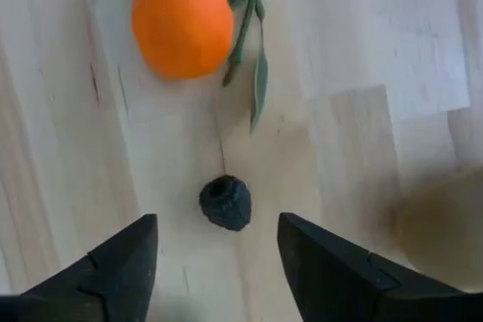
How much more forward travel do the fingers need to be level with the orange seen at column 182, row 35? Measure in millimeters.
33 mm along the approach axis.
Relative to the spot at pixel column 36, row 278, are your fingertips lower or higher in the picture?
In the picture, the fingertips appear higher than the spot at pixel column 36, row 278.
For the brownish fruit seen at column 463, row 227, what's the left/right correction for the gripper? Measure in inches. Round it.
For the brownish fruit seen at column 463, row 227: 4 in to the right.
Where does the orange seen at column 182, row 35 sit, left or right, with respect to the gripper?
Going by the photo, left.
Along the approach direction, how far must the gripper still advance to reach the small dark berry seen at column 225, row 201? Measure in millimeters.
32 mm from the fingertips.
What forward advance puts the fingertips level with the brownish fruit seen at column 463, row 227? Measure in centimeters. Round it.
Around 2 cm to go.
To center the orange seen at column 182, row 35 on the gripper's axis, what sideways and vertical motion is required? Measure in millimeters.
To center the orange seen at column 182, row 35 on the tool axis, the gripper moves 15 mm to the left and 63 mm up.
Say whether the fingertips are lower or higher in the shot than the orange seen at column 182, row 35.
In the shot, the fingertips appear lower than the orange seen at column 182, row 35.
